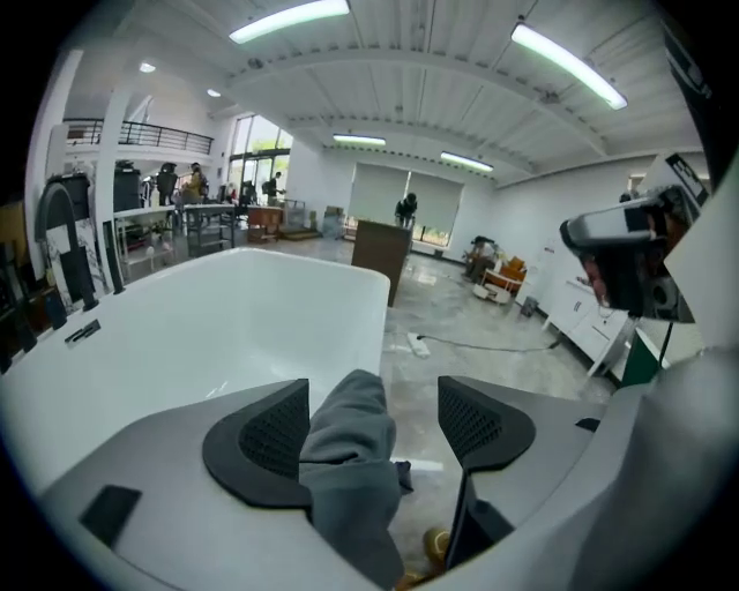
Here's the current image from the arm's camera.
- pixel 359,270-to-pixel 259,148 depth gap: 2.91m
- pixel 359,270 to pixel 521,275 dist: 3.74m
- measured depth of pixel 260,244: 3.10m
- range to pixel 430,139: 2.67m
